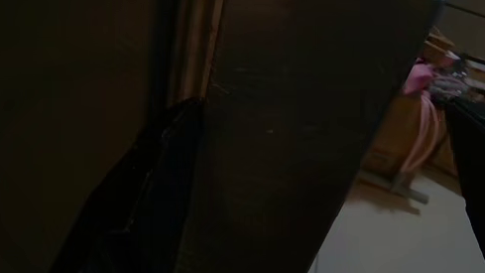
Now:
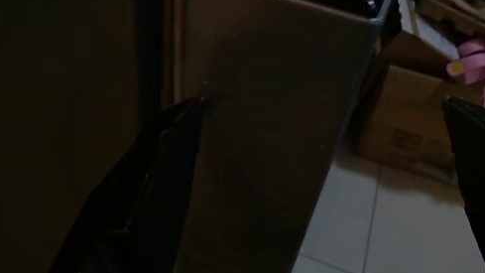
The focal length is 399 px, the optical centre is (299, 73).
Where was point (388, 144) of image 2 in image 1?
hidden
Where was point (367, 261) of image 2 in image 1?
out of view
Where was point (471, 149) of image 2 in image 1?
on the gripper
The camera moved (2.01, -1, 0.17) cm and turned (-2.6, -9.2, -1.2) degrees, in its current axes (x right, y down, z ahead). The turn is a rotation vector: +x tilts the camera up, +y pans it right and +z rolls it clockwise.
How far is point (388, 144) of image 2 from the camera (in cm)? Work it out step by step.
Match in image 1: hidden, so can't triangulate
Depth ~ 103.0 cm
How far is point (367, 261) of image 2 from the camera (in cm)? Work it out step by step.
Match in image 1: out of view, so can't triangulate
Depth ~ 83.4 cm
